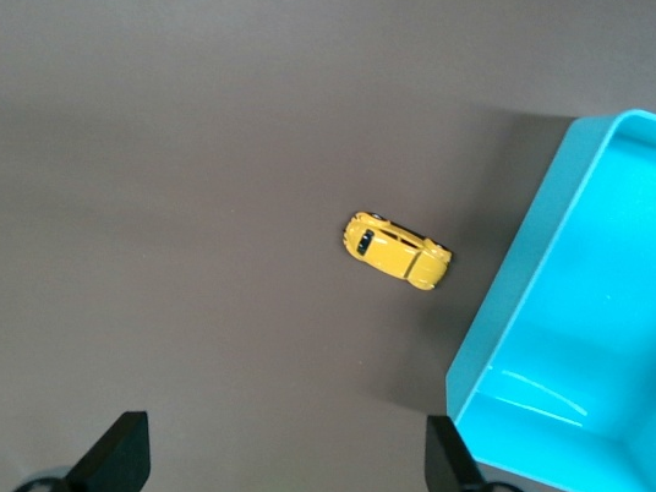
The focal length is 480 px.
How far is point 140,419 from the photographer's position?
0.464 ft

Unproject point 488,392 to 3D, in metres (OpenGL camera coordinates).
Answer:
(0.177, -0.161, -0.520)

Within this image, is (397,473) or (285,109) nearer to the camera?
(285,109)

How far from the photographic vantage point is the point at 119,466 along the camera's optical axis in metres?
0.13

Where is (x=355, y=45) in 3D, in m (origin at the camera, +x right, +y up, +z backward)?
(0.025, 0.179, -0.426)

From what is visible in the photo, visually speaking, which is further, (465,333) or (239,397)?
(239,397)

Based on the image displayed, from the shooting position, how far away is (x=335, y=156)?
45.9 cm

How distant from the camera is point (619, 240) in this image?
452 mm

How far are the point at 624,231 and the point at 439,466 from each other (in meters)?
0.41

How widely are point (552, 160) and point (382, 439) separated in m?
0.36

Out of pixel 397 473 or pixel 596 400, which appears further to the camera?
pixel 397 473

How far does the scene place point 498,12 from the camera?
40.5 centimetres

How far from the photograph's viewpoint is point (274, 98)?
17.64 inches

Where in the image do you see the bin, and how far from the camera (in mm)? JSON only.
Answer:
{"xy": [577, 360], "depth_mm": 495}

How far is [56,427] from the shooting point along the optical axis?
60.9 cm

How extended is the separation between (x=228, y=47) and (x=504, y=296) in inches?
13.28

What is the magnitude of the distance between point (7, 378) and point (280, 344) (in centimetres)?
36.5

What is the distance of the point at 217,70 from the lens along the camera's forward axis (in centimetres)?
44.6
